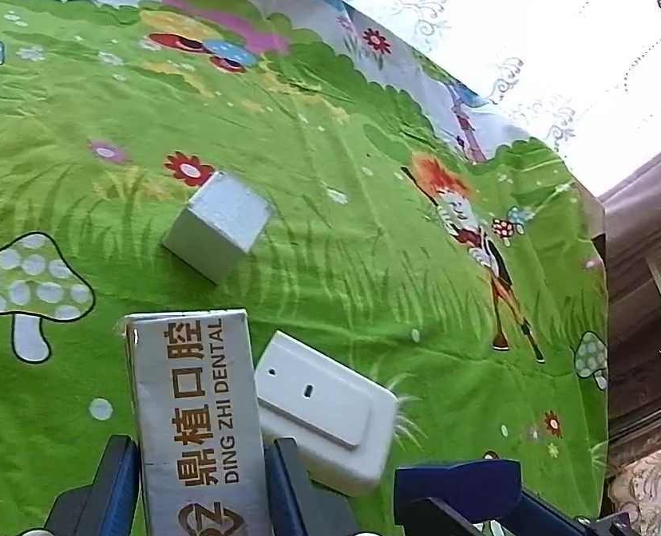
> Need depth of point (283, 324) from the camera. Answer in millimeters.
About 278 millimeters
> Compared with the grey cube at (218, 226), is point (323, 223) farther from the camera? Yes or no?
Yes
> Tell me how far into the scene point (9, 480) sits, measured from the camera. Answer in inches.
About 5.7 inches
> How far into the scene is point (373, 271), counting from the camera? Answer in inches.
About 14.3 inches
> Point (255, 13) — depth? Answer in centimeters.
About 51.4 centimeters
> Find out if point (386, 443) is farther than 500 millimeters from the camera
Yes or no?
No
